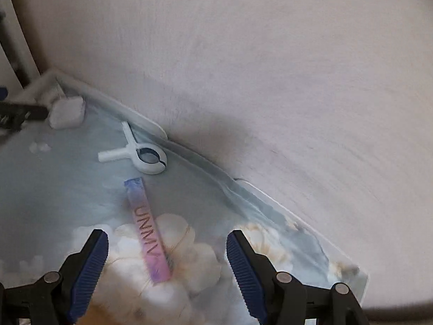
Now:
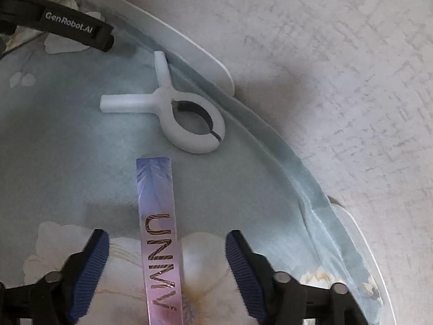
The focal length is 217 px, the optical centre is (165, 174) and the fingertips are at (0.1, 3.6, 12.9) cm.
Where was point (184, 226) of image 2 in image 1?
[155, 211]
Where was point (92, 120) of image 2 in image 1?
[94, 167]
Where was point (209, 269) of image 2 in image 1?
[176, 231]
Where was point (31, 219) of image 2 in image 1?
[67, 229]
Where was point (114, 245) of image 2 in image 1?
[120, 230]
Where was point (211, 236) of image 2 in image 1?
[172, 214]
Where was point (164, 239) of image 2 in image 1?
[146, 217]
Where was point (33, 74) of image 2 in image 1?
[46, 143]
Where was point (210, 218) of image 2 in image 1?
[169, 204]
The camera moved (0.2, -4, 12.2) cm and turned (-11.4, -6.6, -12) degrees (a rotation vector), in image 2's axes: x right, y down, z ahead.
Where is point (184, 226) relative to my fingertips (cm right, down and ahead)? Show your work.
In image 1: (155, 211)
Lens distortion: small
With the camera's turn undone = (155, 211) rotated by (11.4, 6.6, 12) degrees = (177, 167)
Parallax in y = 167 - 226 = -59 px
Pixels from centre = 167 - 174 = -7 px
Depth = (focal length * move down - pixels from centre * move ahead) / parallax = (217 * (-4) - (-7) * 12.2) / (-59) = (-868 - (-85.4)) / (-59) = -782.6 / (-59) = 13.3 cm
Right of the camera = (x - centre x) * depth / focal length = (184 - 165) * 13.3 / 217 = 1.2 cm
Down from the camera = (y - centre y) * depth / focal length = (226 - 174) * 13.3 / 217 = 3.2 cm
Offset = (right, down, depth) - fingertips = (1.2, 3.2, 13.3) - (0.1, 3.6, 12.9) = (1.1, -0.4, 0.4) cm
Would closing now pinch that exact spot? yes
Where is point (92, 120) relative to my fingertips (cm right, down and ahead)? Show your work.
In image 1: (94, 167)
Lens distortion: small
With the camera's turn undone = (94, 167) rotated by (11.4, 6.6, 12) degrees = (126, 112)
Parallax in x = 126 - 92 = 34 px
Pixels from centre = 126 - 165 = -39 px
Depth = (focal length * move right - pixels from centre * move ahead) / parallax = (217 * 0.2 - (-39) * 12.2) / 34 = (43.4 - (-475.8)) / 34 = 519.2 / 34 = 15.3 cm
Right of the camera ≈ -5.5 cm
Down from the camera ≈ -4.1 cm
Offset = (right, down, depth) - fingertips = (-5.5, -4.1, 15.3) - (0.1, 3.6, 12.9) = (-5.6, -7.7, 2.4) cm
Would closing now pinch that exact spot? no
